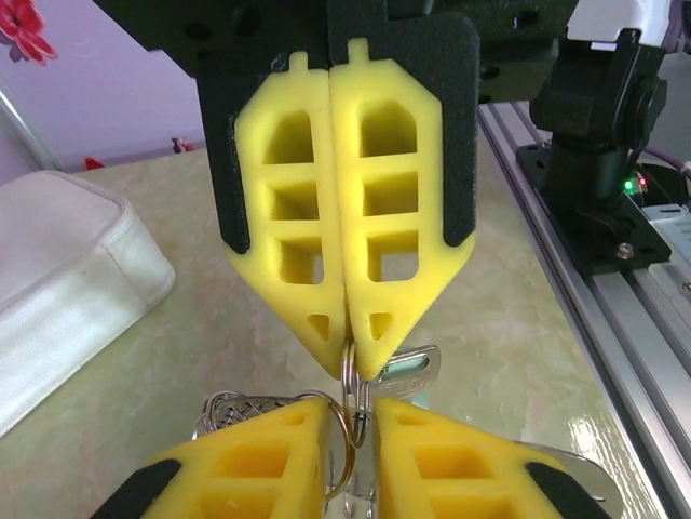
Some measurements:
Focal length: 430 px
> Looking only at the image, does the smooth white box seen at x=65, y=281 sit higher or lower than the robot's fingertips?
higher
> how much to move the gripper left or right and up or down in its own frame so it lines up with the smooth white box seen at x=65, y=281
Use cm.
left 23.3; down 11.0
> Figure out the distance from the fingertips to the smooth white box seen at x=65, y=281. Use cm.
33.6
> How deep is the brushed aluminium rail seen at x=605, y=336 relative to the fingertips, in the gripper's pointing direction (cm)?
17.3
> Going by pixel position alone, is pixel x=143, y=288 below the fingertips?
no
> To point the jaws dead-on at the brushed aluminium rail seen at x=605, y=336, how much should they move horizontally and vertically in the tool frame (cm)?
right 18.3; down 12.4
